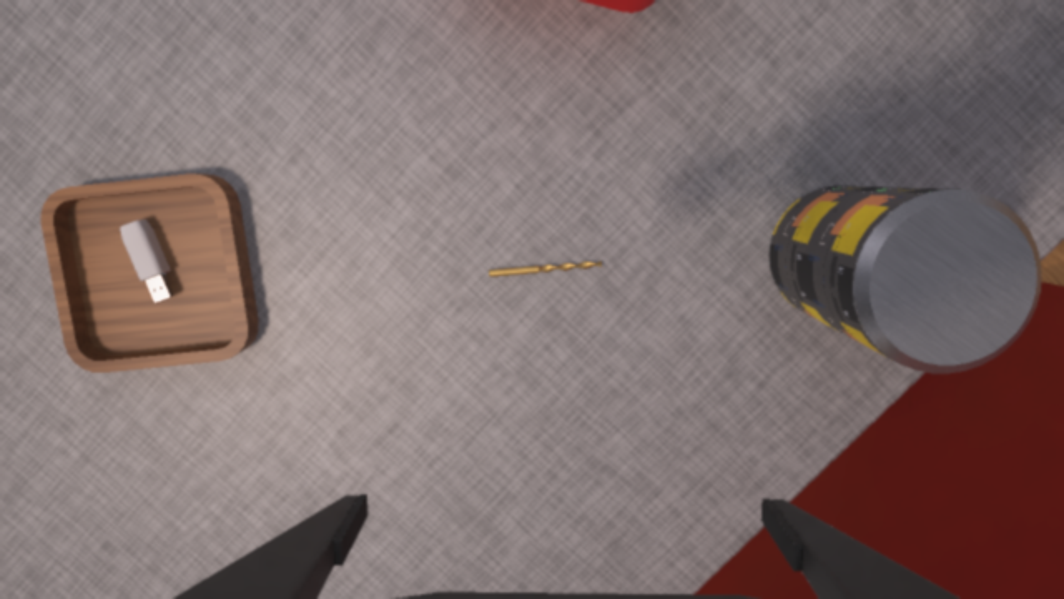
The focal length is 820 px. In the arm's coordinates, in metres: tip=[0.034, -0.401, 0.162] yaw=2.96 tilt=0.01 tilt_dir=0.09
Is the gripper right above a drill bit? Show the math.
Drill bit: at (541, 268)
Where the gripper would land: (555, 317)
Gap right in the picture ≈ -0.008 m
Gap up in the picture ≈ 0.025 m
Picture right, in the arm's axes = (cos(yaw), sin(yaw)) = (cos(2.96), sin(2.96)) = (-0.984, 0.181)
Picture up, in the arm's axes = (-sin(yaw), cos(yaw)) = (-0.181, -0.984)
Move = gap right × picture right + gap up × picture up = -0.008 × (-0.984, 0.181) + 0.025 × (-0.181, -0.984) = (0.003, -0.026) m
Target = tip + move = (0.034, -0.401) + (0.003, -0.026) = (0.037, -0.427) m
Distance to move = √(0.003² + (-0.026)²) = 0.026 m
Lined up (within 0.02 m)? 0.026 ≥ 0.02, so no
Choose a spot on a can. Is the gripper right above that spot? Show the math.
Can: at (910, 272)
Where the gripper would land: (555, 317)
Gap right in the picture ≈ 0.122 m
Gap up in the picture ≈ 0.039 m
Picture right, in the arm's axes = (cos(yaw), sin(yaw)) = (cos(2.96), sin(2.96)) = (-0.984, 0.181)
Picture up, in the arm's axes = (-sin(yaw), cos(yaw)) = (-0.181, -0.984)
Move = gap right × picture right + gap up × picture up = 0.122 × (-0.984, 0.181) + 0.039 × (-0.181, -0.984) = (-0.127, -0.016) m
Target = tip + move = (0.034, -0.401) + (-0.127, -0.016) = (-0.093, -0.417) m
Distance to move = √((-0.127)² + (-0.016)²) = 0.128 m
Lined up (within 0.02 m)? 0.128 ≥ 0.02, so no
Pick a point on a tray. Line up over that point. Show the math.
Tray: at (125, 305)
Where the gripper would land: (555, 317)
Gap right in the picture ≈ -0.219 m
Gap up in the picture ≈ 0.004 m
Picture right, in the arm's axes = (cos(yaw), sin(yaw)) = (cos(2.96), sin(2.96)) = (-0.984, 0.181)
Picture up, in the arm's axes = (-sin(yaw), cos(yaw)) = (-0.181, -0.984)
Move = gap right × picture right + gap up × picture up = -0.219 × (-0.984, 0.181) + 0.004 × (-0.181, -0.984) = (0.215, -0.044) m
Target = tip + move = (0.034, -0.401) + (0.215, -0.044) = (0.249, -0.445) m
Distance to move = √(0.215² + (-0.044)²) = 0.219 m
Lined up to begin with (within 0.02 m)? 0.219 ≥ 0.02, so no
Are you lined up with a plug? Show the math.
Plug: at (147, 258)
Where the gripper would land: (555, 317)
Gap right in the picture ≈ -0.201 m
Gap up in the picture ≈ 0.030 m
Picture right, in the arm's axes = (cos(yaw), sin(yaw)) = (cos(2.96), sin(2.96)) = (-0.984, 0.181)
Picture up, in the arm's axes = (-sin(yaw), cos(yaw)) = (-0.181, -0.984)
Move = gap right × picture right + gap up × picture up = -0.201 × (-0.984, 0.181) + 0.030 × (-0.181, -0.984) = (0.192, -0.066) m
Target = tip + move = (0.034, -0.401) + (0.192, -0.066) = (0.226, -0.467) m
Distance to move = √(0.192² + (-0.066)²) = 0.203 m
Lined up (within 0.02 m)? 0.203 ≥ 0.02, so no
